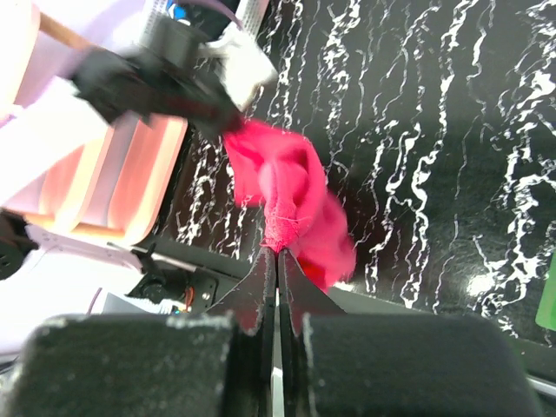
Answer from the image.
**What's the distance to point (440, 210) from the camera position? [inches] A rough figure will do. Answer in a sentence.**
The camera is 20 inches from point (440, 210).

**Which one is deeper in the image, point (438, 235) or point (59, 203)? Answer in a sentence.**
Point (59, 203) is more distant.

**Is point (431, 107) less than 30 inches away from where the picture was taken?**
yes

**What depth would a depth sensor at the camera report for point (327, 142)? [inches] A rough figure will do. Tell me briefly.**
Depth: 25 inches.

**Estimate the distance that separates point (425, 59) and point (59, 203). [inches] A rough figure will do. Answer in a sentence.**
It's about 29 inches.

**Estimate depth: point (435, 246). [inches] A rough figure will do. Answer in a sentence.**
Point (435, 246) sits about 20 inches away.

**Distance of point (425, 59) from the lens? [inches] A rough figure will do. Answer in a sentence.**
It's about 22 inches away.

